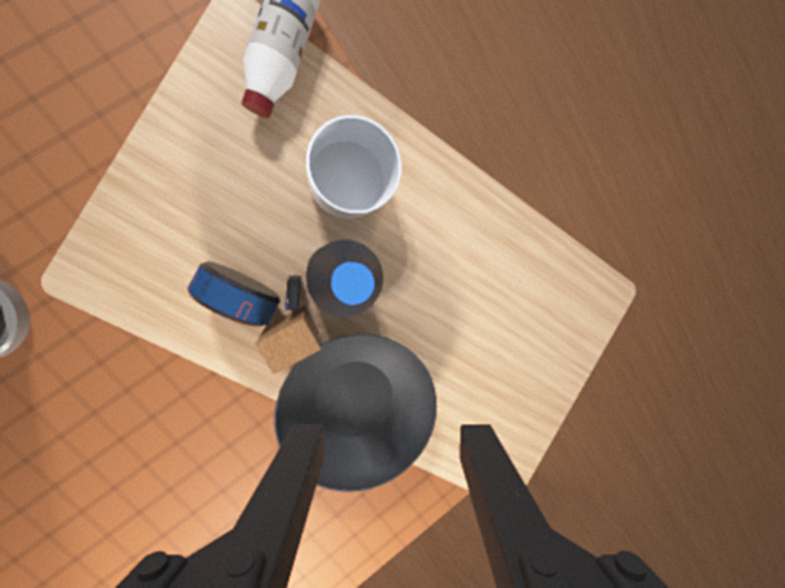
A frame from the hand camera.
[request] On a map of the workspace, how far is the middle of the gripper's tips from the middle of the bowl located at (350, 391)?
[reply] About 12.6 cm.
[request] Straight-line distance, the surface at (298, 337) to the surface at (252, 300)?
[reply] About 5.5 cm.
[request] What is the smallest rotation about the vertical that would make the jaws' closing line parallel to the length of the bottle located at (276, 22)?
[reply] About 70°.
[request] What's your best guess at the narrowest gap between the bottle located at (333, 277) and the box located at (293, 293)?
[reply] About 0.6 cm.
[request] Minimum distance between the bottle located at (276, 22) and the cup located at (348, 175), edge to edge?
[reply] About 5.4 cm.
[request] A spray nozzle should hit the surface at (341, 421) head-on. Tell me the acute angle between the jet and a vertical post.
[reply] About 0°.
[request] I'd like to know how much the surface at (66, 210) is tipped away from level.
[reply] About 0°.
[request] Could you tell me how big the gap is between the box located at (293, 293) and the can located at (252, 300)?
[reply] About 0.6 cm.
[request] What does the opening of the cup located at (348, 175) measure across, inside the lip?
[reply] About 8.8 cm.
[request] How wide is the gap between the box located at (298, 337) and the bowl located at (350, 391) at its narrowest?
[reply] About 0.6 cm.
